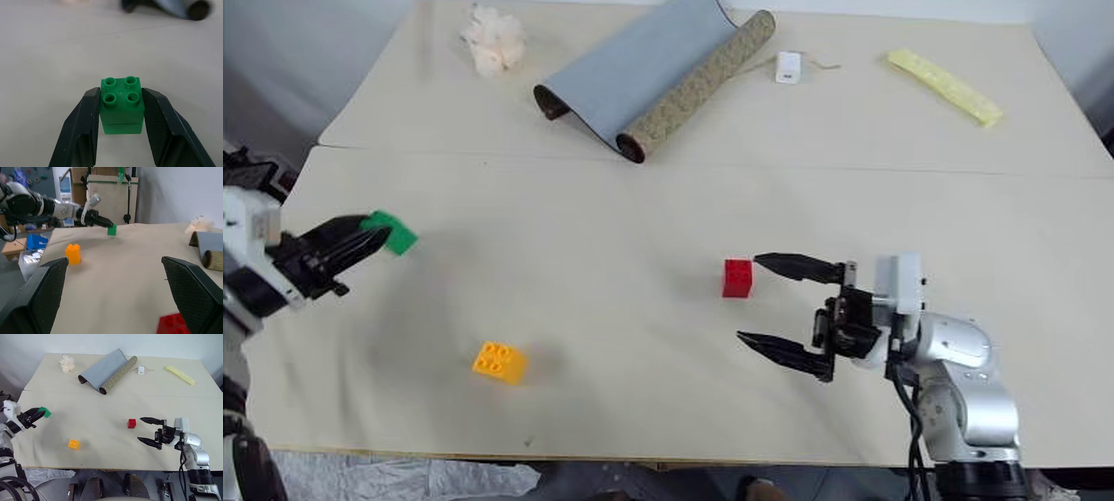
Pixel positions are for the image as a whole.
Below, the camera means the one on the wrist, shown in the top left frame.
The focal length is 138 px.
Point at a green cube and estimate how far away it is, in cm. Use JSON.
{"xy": [121, 104], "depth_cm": 9.2}
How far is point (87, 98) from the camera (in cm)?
7.6
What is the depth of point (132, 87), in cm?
9.8
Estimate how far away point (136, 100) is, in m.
0.09
